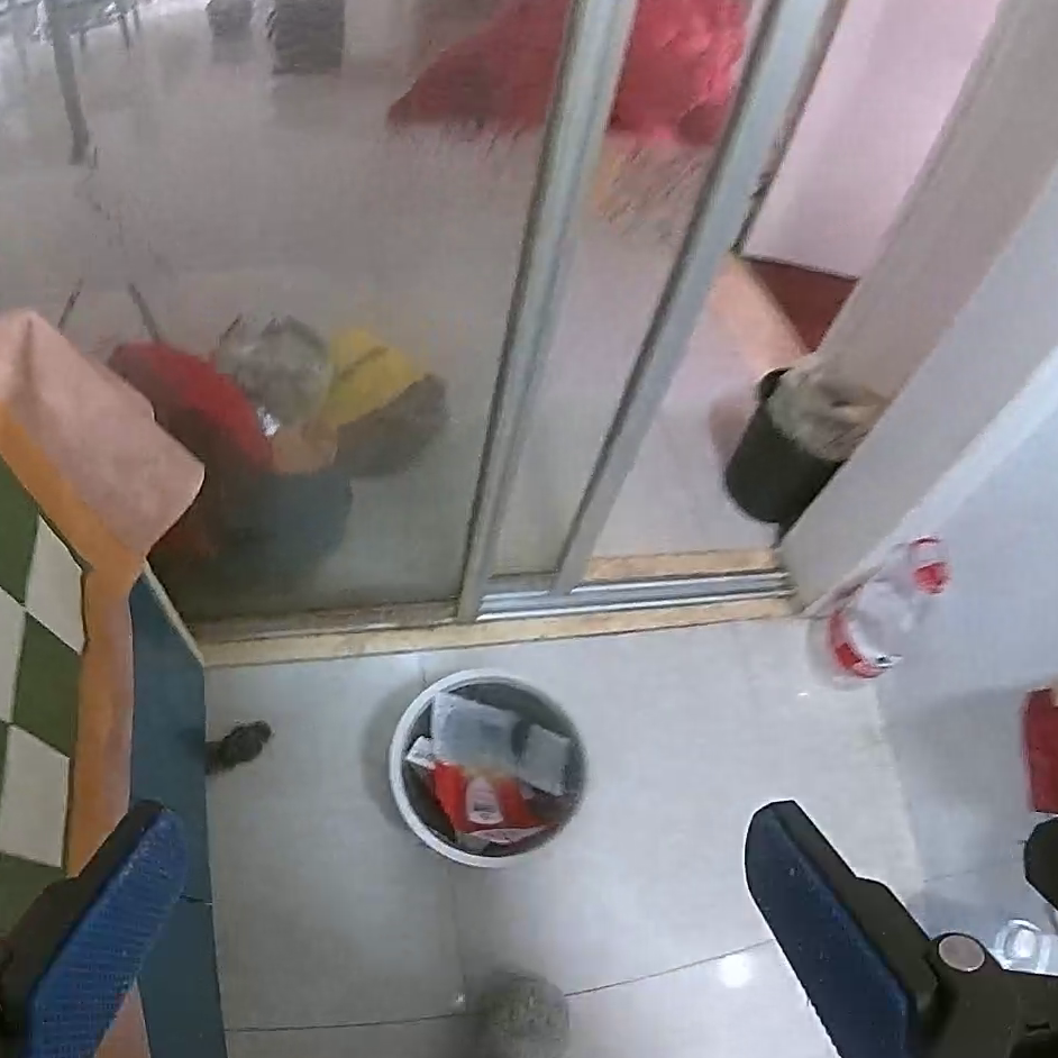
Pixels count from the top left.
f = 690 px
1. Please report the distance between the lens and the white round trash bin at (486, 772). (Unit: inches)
Roughly 32.6 in.
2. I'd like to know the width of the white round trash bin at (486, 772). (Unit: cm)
Roughly 23.9 cm.
